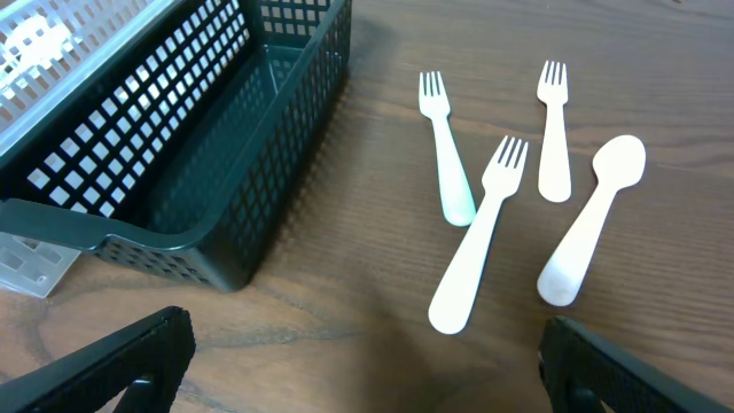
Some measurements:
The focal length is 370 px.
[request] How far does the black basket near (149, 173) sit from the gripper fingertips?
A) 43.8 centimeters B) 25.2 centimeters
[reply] B)
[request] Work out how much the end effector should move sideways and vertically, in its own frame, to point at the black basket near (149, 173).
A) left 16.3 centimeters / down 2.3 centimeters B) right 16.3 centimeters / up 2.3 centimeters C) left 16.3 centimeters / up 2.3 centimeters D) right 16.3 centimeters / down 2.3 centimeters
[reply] A)
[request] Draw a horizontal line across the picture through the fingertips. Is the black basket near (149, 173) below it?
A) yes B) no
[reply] B)
